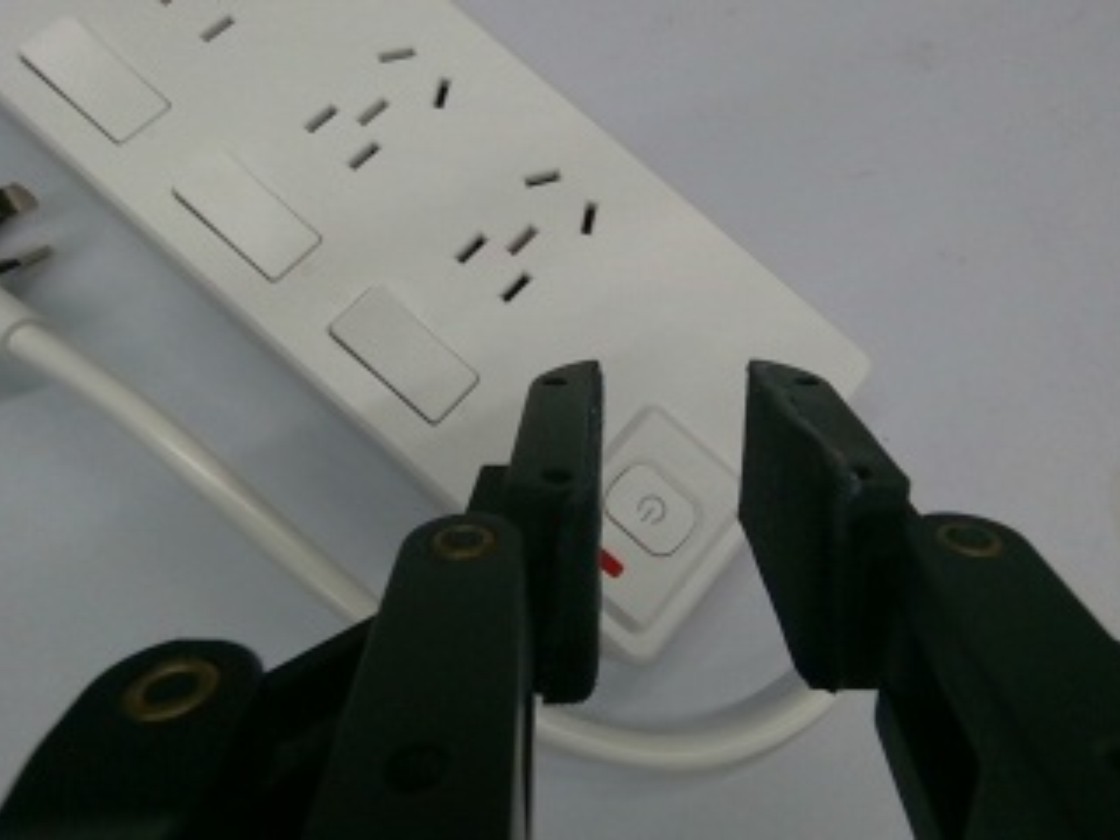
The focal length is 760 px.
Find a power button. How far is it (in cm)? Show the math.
Position in the image: (652, 509)
Edges: (616, 479), (684, 539)
Apparent size = sqrt((684 - 616)^2 + (539 - 479)^2) = 91 px
Actual size ≈ 1.8 cm
Distance from the camera = focal length * actual size / apparent size = 760 * 1.8 / 91 = 15.0 cm
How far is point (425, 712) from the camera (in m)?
0.055
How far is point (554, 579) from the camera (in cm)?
8.0
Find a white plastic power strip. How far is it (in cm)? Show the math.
Position in the image: (372, 183)
Edges: (267, 338), (514, 61)
Apparent size = sqrt((514 - 267)^2 + (338 - 61)^2) = 371 px
Actual size ≈ 8.4 cm
Distance from the camera = focal length * actual size / apparent size = 760 * 8.4 / 371 = 17.2 cm
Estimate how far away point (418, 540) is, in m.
0.074
